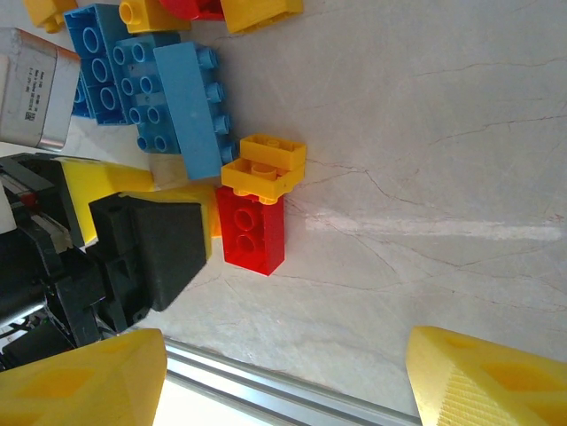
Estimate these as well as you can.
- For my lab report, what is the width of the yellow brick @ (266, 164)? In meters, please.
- 0.037 meters or so.
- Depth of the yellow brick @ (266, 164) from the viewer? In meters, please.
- I'd say 0.176 meters.
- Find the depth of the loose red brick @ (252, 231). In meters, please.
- It's 0.192 meters away.
